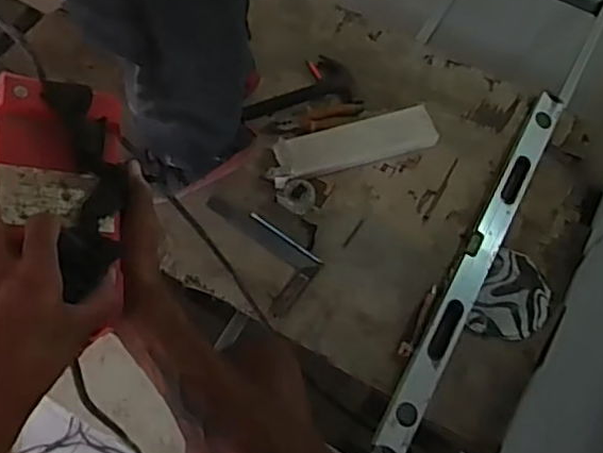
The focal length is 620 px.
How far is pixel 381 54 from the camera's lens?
1.275 meters

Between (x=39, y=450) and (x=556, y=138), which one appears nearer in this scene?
(x=556, y=138)

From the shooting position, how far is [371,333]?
1061 mm

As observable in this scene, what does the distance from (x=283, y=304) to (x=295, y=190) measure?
209mm

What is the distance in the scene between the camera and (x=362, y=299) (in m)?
1.070

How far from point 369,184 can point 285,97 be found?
260mm

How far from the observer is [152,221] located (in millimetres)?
532

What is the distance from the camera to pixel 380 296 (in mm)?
1059

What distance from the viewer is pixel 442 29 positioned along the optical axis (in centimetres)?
144.0

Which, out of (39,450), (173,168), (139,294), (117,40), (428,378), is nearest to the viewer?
(139,294)

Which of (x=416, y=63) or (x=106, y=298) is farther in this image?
(x=416, y=63)

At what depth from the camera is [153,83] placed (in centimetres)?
83.7

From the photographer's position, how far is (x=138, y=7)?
2.377 feet

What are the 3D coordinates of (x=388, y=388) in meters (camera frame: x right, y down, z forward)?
(0.144, 0.267, 1.035)

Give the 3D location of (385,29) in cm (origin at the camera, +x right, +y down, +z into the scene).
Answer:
(18.6, -43.6, 134.9)

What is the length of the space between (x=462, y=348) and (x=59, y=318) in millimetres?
765

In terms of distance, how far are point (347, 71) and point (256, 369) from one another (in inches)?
31.60

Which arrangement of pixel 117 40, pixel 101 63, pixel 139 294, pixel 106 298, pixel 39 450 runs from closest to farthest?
pixel 106 298, pixel 139 294, pixel 117 40, pixel 101 63, pixel 39 450

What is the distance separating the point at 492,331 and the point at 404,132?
0.400 metres

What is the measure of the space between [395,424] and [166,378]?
0.568m

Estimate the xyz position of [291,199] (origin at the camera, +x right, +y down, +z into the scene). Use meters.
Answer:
(-0.017, -0.050, 1.145)

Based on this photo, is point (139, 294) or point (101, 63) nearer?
point (139, 294)

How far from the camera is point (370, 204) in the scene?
3.787ft
